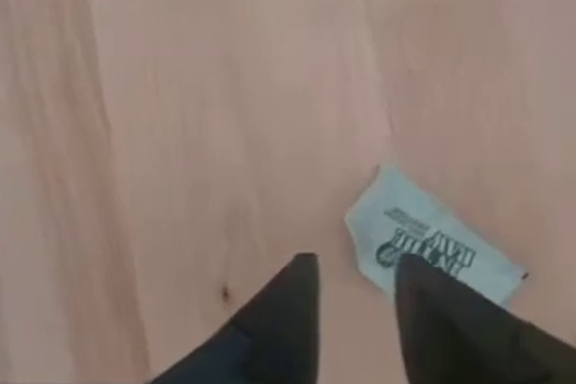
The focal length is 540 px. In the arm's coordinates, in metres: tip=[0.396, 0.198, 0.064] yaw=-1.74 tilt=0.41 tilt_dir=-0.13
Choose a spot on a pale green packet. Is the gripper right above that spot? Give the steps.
Pale green packet: pixel (399, 220)
Where the gripper would land: (334, 259)
Error right in the image ~ 0.022 m
Error up in the image ~ 0.014 m
Image right, in the arm's axes = (cos(yaw), sin(yaw)) = (cos(-1.74), sin(-1.74)) = (-0.168, -0.986)
Image up, in the arm's axes = (-sin(yaw), cos(yaw)) = (0.986, -0.168)
Move = error right * image right + error up * image up = 0.022 * (-0.168, -0.986) + 0.014 * (0.986, -0.168) = (0.010, -0.024) m
New position = tip + move = (0.396, 0.198) + (0.010, -0.024) = (0.406, 0.174) m
Distance to move = sqrt(0.010**2 + (-0.024)**2) = 0.026 m
Lined up (within 0.02 m)? 0.026 >= 0.02, so no
